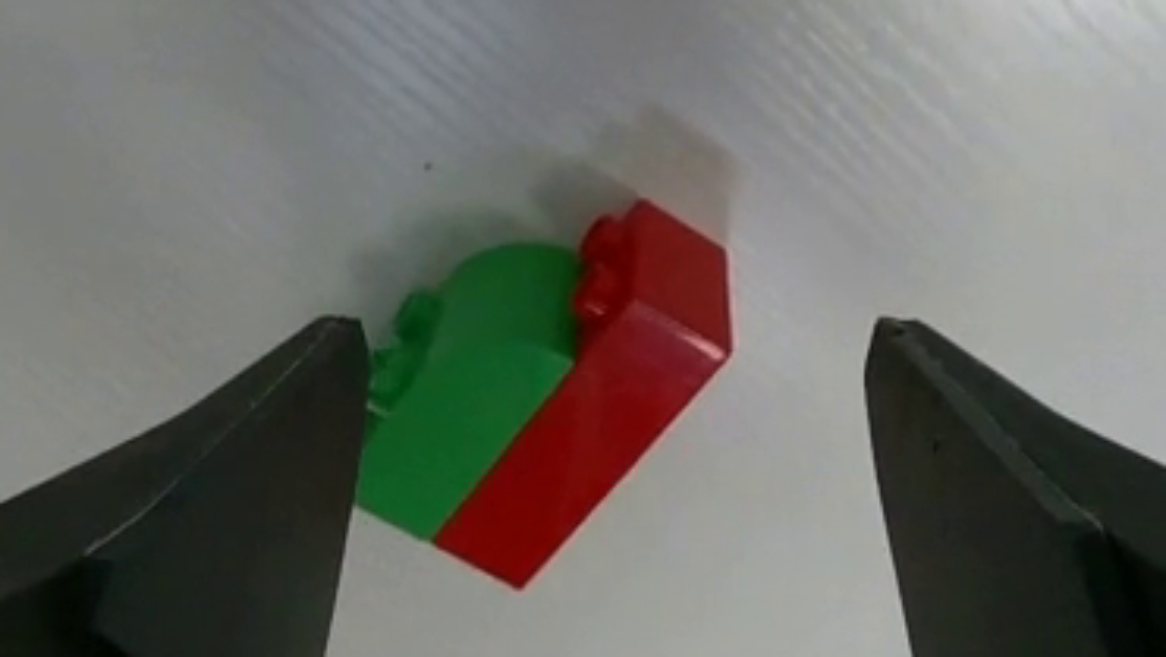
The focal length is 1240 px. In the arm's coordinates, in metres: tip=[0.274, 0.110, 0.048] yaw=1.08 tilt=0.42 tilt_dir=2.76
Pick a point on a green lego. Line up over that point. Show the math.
Green lego: pixel (482, 344)
Going straight down, the gripper lands at: (634, 126)
Offset right in the picture: about -0.023 m
Offset up in the picture: about -0.025 m
Picture right, in the arm's axes = (cos(yaw), sin(yaw)) = (cos(1.08), sin(1.08)) = (0.471, 0.882)
Picture up, in the arm's axes = (-sin(yaw), cos(yaw)) = (-0.882, 0.471)
Move = offset right * picture right + offset up * picture up = -0.023 * (0.471, 0.882) + (-0.025) * (-0.882, 0.471) = (0.011, -0.032) m
Target = tip + move = (0.274, 0.110) + (0.011, -0.032) = (0.285, 0.078) m
Distance to move = sqrt(0.011^2 + (-0.032)^2) = 0.034 m
Already lined up (within 0.02 m)? 0.034 >= 0.02, so no
